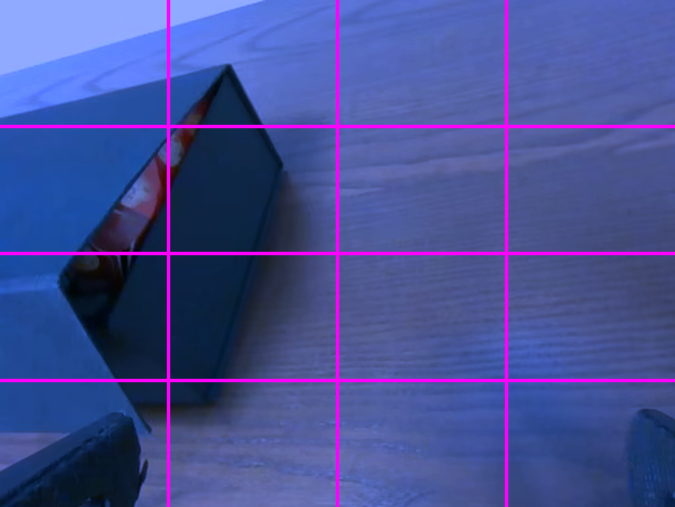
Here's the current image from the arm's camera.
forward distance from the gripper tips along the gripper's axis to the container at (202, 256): 16.9 cm
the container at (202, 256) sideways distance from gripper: left 9.1 cm
